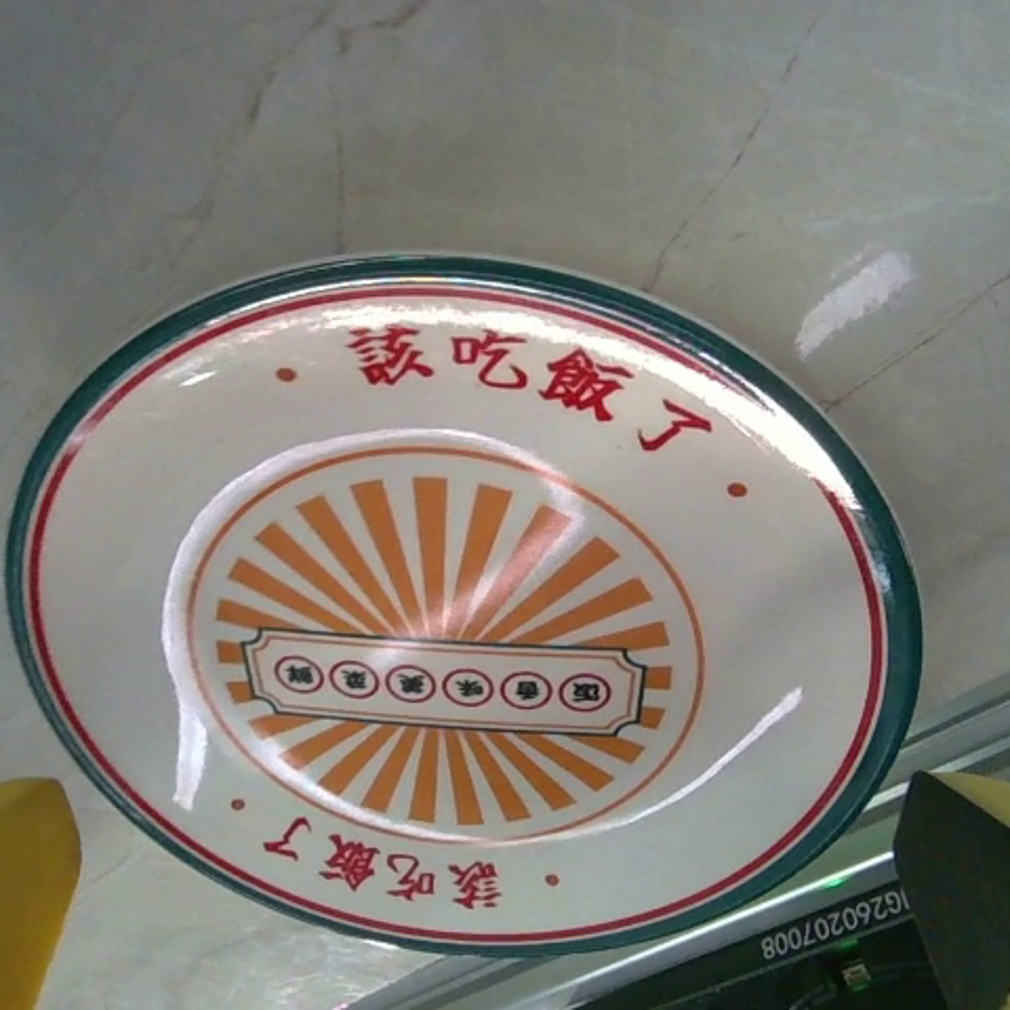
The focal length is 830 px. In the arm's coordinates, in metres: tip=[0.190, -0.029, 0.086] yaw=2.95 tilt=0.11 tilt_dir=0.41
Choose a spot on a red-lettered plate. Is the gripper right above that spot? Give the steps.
Red-lettered plate: pixel (453, 598)
Going straight down, the gripper lands at: (516, 509)
Error right in the picture ≈ -0.012 m
Error up in the picture ≈ -0.022 m
Picture right, in the arm's axes = (cos(yaw), sin(yaw)) = (cos(2.95), sin(2.95)) = (-0.982, 0.190)
Picture up, in the arm's axes = (-sin(yaw), cos(yaw)) = (-0.190, -0.982)
Move = error right × picture right + error up × picture up = -0.012 × (-0.982, 0.190) + (-0.022) × (-0.190, -0.982) = (0.016, 0.019) m
New position = tip + move = (0.190, -0.029) + (0.016, 0.019) = (0.206, -0.010) m
Length of the move = √(0.016² + 0.019²) = 0.025 m
Lined up (within 0.02 m)? 0.025 ≥ 0.02, so no
